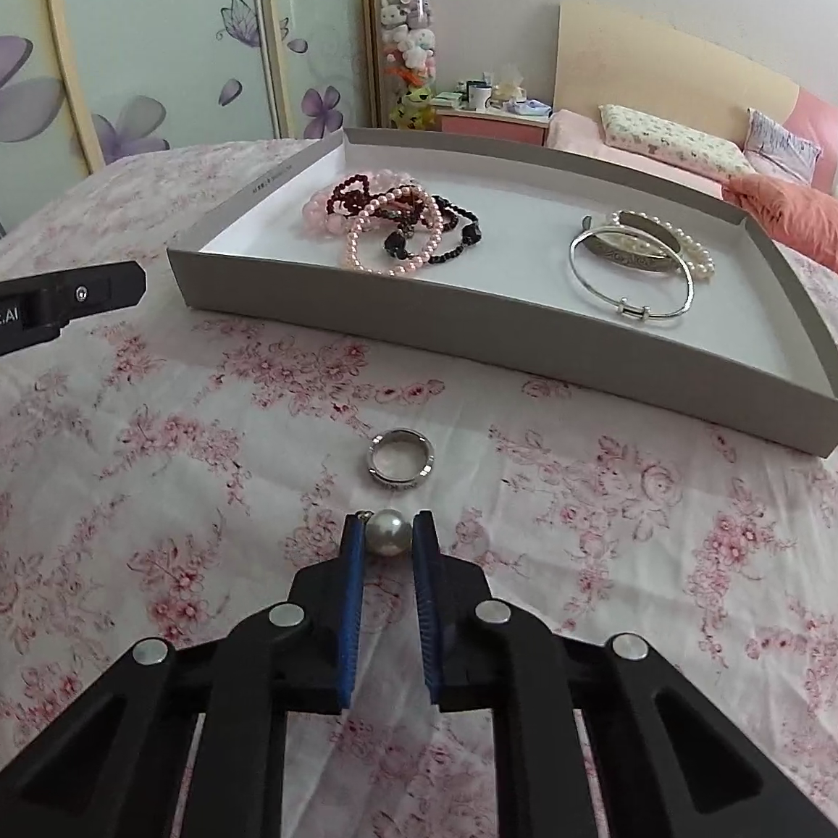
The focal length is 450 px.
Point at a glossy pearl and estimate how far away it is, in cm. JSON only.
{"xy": [387, 532], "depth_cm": 11.7}
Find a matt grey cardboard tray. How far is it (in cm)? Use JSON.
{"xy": [520, 316], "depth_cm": 14.5}
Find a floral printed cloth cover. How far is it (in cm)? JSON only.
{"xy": [145, 473], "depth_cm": 14.5}
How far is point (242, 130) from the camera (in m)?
1.159
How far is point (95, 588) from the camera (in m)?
0.116
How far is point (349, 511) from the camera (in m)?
0.134
